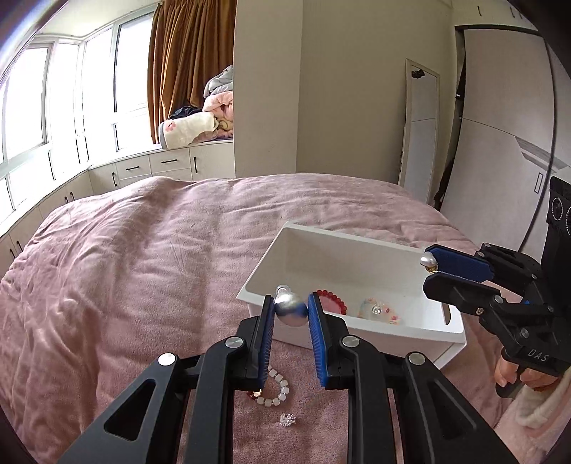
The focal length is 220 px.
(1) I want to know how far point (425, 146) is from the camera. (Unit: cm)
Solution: 138.7 centimeters
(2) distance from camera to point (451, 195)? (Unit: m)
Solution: 1.508 meters
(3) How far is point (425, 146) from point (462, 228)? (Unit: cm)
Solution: 75.0 centimeters
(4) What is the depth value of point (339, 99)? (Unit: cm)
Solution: 114.1 centimeters
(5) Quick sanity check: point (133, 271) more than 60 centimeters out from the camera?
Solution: no
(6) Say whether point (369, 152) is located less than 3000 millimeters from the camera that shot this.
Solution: yes
